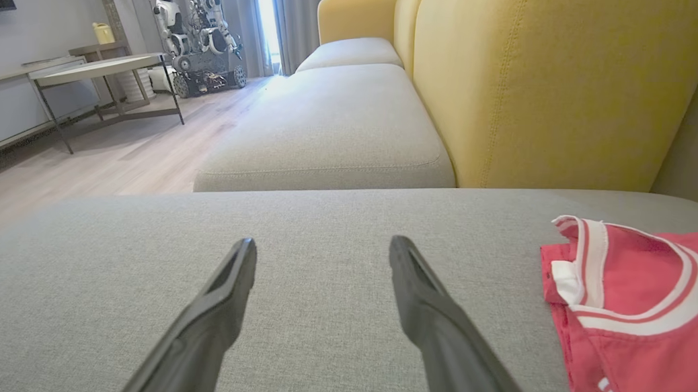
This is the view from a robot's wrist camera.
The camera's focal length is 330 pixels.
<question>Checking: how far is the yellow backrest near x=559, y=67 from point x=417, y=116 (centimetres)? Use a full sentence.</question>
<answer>Measured point to point, the yellow backrest near x=559, y=67 and point x=417, y=116 are 38.5 centimetres apart.</answer>
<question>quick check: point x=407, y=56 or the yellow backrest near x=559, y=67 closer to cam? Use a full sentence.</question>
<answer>Between the yellow backrest near x=559, y=67 and point x=407, y=56, the nearer to the camera turns out to be the yellow backrest near x=559, y=67.</answer>
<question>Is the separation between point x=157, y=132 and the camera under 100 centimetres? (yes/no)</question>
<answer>No</answer>
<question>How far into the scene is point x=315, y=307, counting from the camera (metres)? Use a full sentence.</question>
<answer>Looking through the camera, point x=315, y=307 is about 0.284 metres away.</answer>
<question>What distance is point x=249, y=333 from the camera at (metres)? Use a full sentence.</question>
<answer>Along the camera's viewing axis, point x=249, y=333 is 0.264 metres out.</answer>
